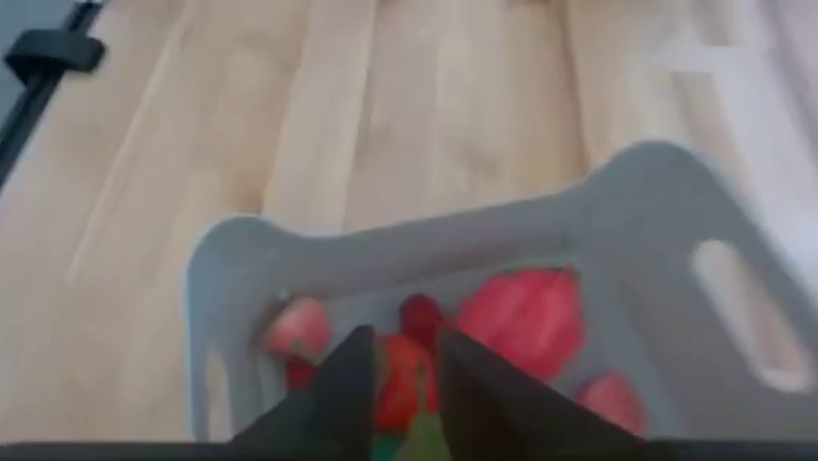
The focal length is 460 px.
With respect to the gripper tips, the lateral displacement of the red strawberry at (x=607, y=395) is 9.1 centimetres right.
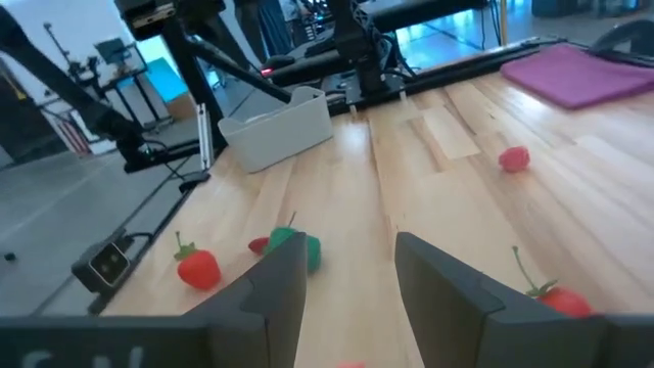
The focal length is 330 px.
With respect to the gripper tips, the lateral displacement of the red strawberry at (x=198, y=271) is 14.4 centimetres left.
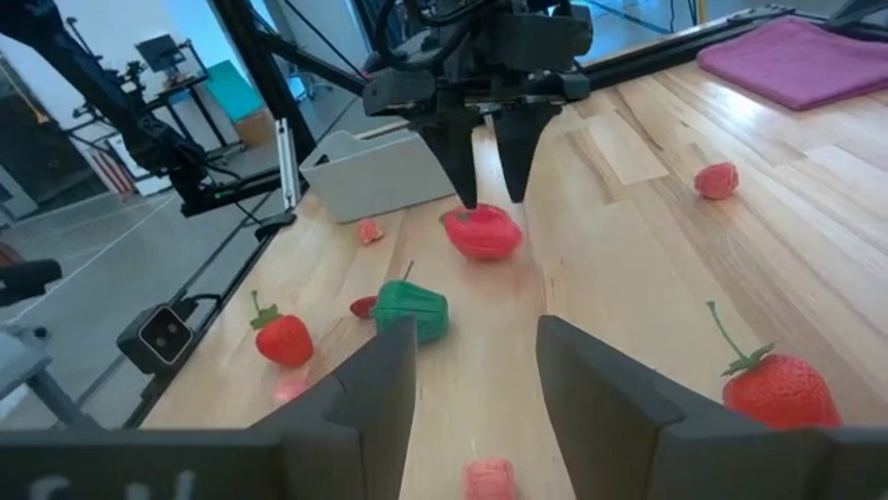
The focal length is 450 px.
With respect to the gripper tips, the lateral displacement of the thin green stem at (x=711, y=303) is 15.3 centimetres right.
